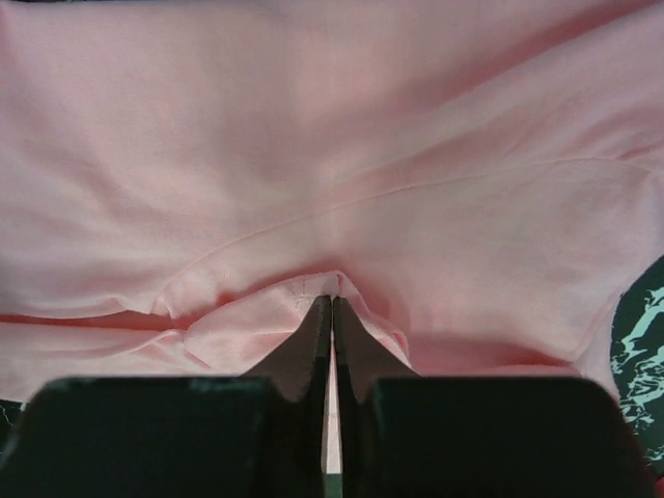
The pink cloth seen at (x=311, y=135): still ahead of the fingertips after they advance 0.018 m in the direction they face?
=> Yes.
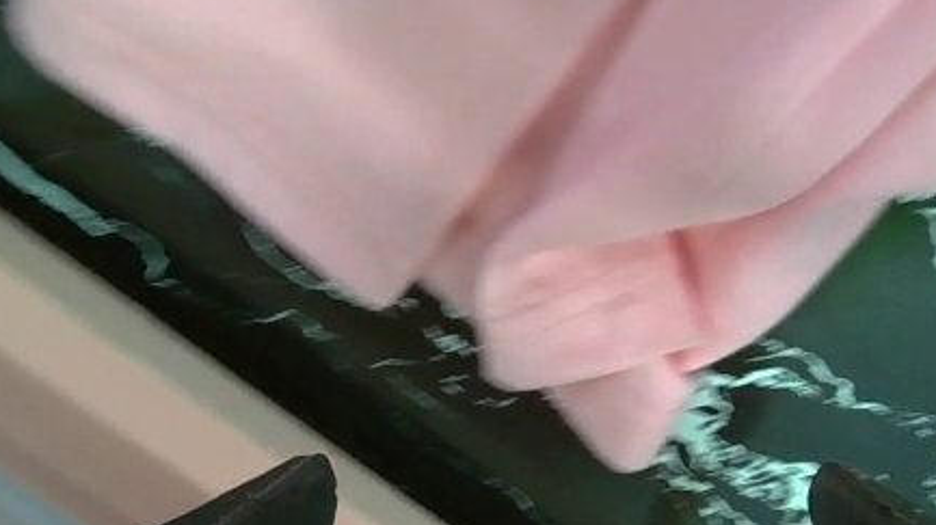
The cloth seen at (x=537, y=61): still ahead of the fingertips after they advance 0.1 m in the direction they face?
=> No.
